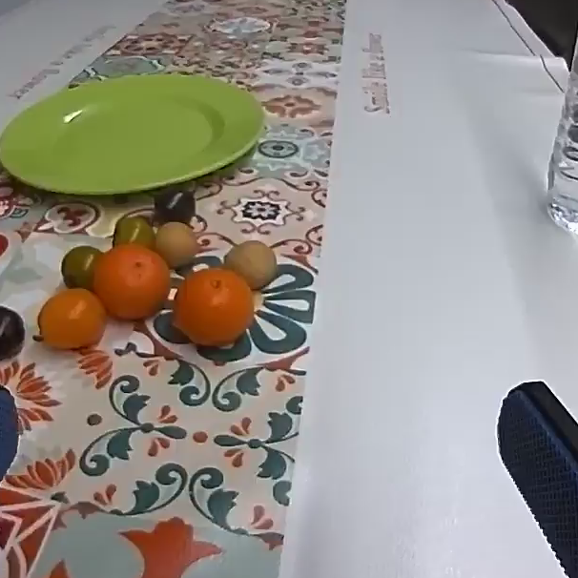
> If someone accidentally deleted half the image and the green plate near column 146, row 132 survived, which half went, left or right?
right
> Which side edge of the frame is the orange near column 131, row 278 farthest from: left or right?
right
